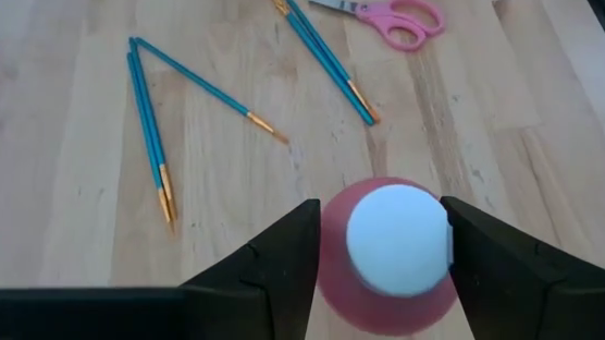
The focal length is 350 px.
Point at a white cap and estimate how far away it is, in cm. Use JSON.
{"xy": [398, 229], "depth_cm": 8.7}
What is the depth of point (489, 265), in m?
0.07
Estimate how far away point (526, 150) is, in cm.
27.1
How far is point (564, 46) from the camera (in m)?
0.31
